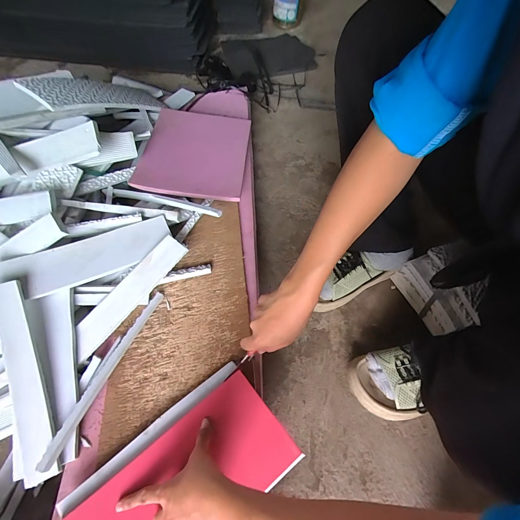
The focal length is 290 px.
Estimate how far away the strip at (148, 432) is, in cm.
39.6
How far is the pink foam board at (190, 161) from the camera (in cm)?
63.1
